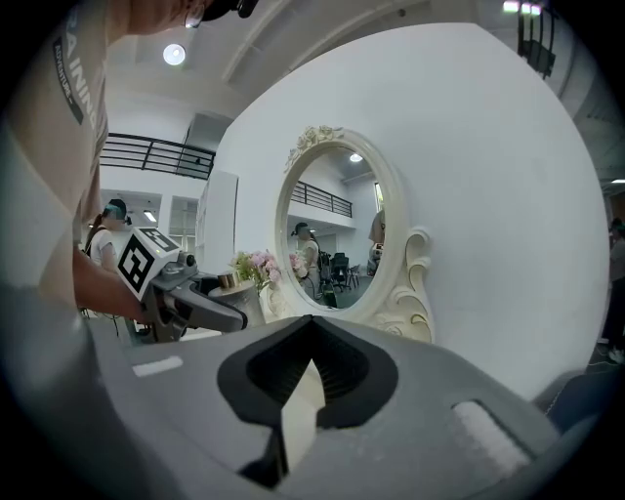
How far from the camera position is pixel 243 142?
1.238 metres

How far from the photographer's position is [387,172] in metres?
0.307

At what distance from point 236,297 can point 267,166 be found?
0.871 metres

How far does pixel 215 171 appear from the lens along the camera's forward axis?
107.2cm

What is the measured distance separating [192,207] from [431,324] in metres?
4.036

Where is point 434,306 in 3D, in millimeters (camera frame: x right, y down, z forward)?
(279, 141, 271)

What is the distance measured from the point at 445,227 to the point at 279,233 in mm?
571

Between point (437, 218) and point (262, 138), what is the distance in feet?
3.831

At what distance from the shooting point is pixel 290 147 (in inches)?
25.86

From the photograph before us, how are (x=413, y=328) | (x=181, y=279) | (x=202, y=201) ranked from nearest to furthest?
(x=181, y=279), (x=413, y=328), (x=202, y=201)

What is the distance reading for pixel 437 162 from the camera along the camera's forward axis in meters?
0.266

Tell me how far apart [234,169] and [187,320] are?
1.613 meters

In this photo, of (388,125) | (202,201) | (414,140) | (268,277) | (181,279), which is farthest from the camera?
(202,201)

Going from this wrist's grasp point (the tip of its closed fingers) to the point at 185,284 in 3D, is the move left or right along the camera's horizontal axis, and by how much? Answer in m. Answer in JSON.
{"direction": "left", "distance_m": 0.151}

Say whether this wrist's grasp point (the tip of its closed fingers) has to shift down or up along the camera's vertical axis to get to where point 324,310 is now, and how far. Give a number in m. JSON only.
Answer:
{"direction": "down", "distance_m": 0.163}

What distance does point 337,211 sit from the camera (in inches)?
18.97

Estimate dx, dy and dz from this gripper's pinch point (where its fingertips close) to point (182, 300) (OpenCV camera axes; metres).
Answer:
(-0.132, 0.005, 0.014)

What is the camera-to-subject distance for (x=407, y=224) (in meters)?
0.278

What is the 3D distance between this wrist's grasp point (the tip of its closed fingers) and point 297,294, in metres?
0.469

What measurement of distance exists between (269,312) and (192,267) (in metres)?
0.534

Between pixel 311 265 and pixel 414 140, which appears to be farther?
pixel 311 265

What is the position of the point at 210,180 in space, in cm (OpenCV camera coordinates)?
(-86.9, -55.2, 104.6)

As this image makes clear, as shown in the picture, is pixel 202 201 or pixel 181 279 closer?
pixel 181 279

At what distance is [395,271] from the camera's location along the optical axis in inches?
11.42

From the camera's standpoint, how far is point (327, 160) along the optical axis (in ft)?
1.603

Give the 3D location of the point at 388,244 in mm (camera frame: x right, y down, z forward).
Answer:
(164, -2, 302)

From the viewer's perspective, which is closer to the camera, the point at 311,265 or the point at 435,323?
the point at 435,323
